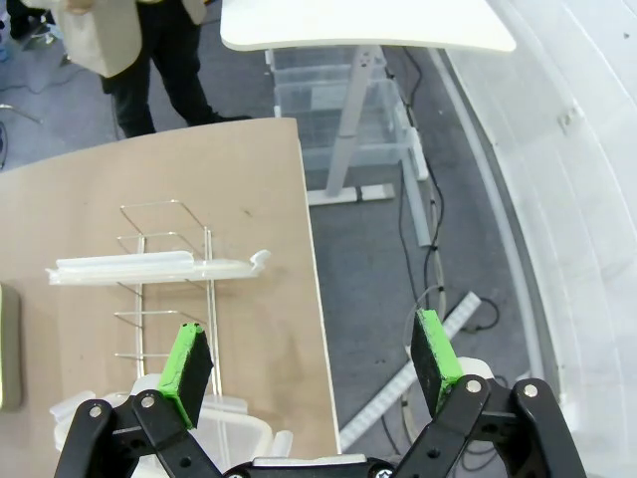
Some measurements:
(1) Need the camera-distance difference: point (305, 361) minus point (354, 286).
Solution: -0.96 metres
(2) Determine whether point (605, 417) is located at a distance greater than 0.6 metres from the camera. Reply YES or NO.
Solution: YES
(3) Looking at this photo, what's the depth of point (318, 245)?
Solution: 1.39 metres
